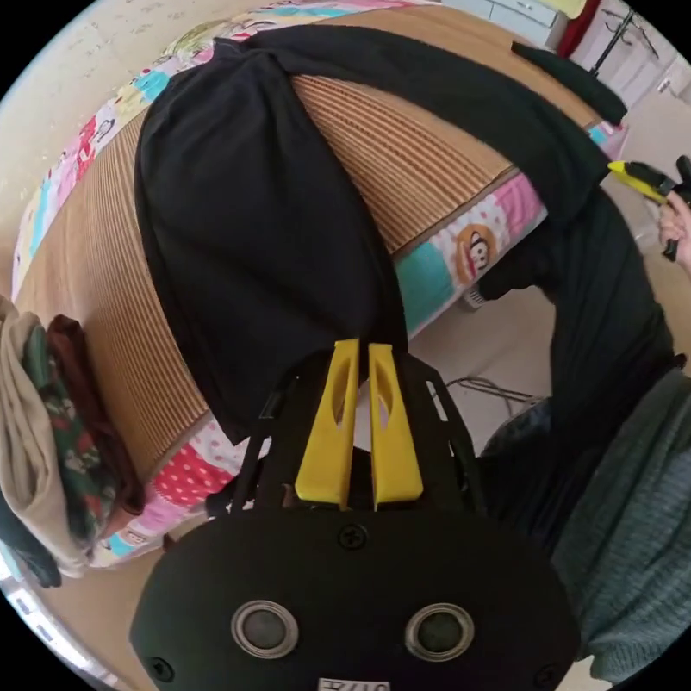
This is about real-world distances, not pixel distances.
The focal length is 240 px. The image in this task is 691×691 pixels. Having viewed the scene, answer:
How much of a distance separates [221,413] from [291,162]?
0.300 meters

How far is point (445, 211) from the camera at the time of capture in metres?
0.244

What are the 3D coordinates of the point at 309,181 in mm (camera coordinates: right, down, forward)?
(-44, -187, 240)

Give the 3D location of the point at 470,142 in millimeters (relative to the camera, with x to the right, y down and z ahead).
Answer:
(173, -294, 246)

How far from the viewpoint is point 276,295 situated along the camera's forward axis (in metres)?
0.234

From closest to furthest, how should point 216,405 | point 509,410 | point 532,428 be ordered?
point 216,405 → point 532,428 → point 509,410

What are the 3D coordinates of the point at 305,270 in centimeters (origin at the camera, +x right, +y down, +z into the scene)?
(-4.1, -7.5, 23.7)

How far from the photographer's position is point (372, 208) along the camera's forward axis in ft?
0.811

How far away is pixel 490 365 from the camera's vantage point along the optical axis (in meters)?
0.892

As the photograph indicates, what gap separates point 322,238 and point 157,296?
228 mm

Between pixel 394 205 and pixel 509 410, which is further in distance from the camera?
pixel 509 410

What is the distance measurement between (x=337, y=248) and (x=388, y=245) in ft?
0.184

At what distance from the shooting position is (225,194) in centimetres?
24.5

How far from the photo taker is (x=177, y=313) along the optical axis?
24.0 centimetres

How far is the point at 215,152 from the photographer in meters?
0.249

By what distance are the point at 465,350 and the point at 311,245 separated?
33.67 inches

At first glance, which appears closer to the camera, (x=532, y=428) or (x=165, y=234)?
(x=165, y=234)

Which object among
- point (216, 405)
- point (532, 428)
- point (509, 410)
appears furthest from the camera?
point (509, 410)

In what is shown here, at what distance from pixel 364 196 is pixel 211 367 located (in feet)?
0.831

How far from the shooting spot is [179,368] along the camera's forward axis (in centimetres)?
25.1

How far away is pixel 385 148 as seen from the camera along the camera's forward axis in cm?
25.4

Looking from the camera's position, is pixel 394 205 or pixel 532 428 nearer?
pixel 394 205

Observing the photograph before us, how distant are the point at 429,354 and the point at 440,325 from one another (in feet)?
0.412
